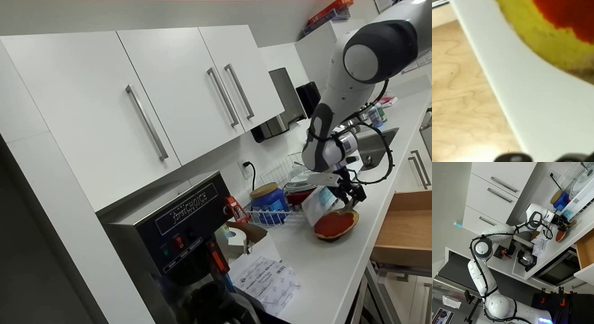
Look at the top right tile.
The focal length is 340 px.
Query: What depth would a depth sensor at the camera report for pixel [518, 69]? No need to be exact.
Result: About 7 inches
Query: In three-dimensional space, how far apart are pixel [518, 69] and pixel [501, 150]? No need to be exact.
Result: About 9 inches
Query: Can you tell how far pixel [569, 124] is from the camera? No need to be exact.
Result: About 8 inches
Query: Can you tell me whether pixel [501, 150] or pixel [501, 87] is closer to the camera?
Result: Pixel [501, 87]
